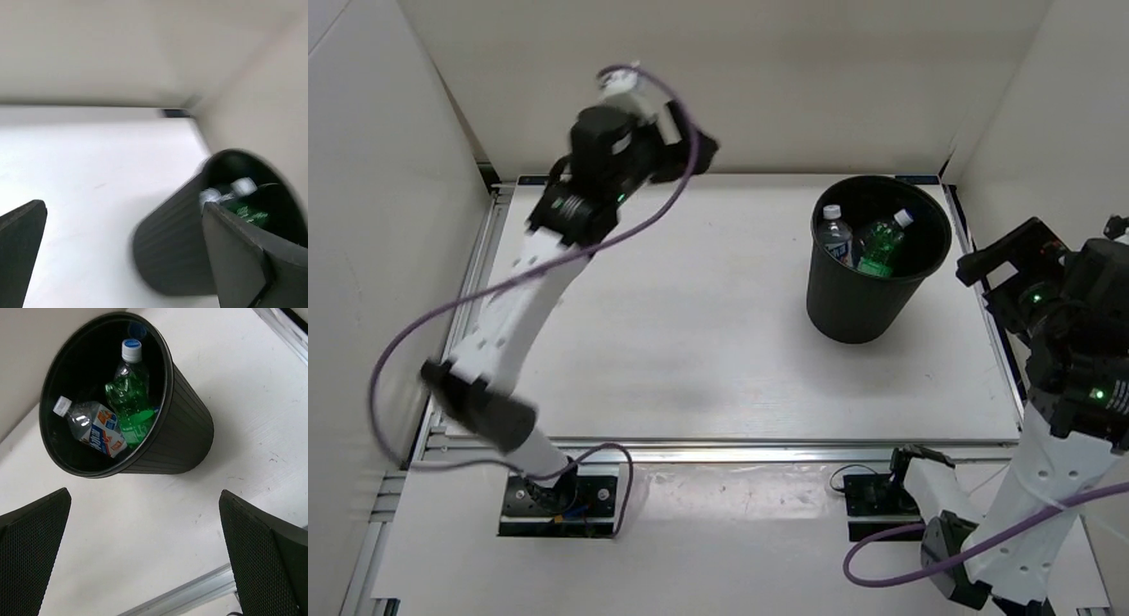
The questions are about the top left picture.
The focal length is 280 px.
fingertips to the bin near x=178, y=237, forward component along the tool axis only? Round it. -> About 13 centimetres
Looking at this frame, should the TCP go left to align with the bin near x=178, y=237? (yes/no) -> No
